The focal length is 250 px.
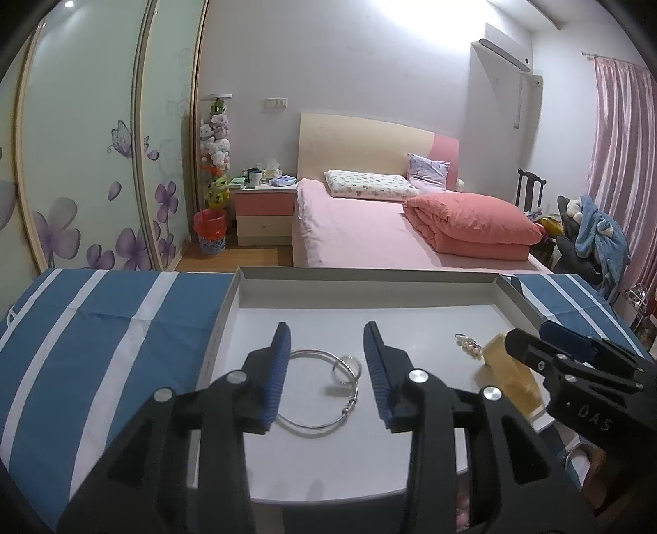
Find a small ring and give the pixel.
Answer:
(345, 363)

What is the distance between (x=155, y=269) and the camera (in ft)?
4.27

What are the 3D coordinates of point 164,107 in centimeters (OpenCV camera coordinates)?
(-103.6, -101.9, 110.6)

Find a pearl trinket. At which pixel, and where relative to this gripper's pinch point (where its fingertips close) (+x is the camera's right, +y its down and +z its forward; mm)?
[468,343], offset (143, 42, 88)

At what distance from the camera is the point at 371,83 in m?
1.68

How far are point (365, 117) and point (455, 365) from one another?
2137 mm

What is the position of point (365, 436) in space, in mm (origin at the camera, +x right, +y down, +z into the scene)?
(26, 114, 142)

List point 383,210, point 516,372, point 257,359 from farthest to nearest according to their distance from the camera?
point 383,210 → point 516,372 → point 257,359

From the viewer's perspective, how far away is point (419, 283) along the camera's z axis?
0.903 ft

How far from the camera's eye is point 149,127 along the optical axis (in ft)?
3.27

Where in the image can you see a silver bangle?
[320,390]

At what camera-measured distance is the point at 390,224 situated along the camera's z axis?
1.35 m

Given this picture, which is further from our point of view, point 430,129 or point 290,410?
point 430,129

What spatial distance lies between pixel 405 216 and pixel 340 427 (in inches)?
58.30

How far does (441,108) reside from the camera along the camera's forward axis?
6.016 feet

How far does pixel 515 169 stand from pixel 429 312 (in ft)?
10.24

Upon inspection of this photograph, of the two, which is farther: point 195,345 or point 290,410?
point 195,345

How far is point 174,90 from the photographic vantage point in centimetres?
115.4

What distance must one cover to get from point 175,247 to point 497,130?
128.25 inches

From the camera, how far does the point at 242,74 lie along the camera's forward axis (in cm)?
150.0
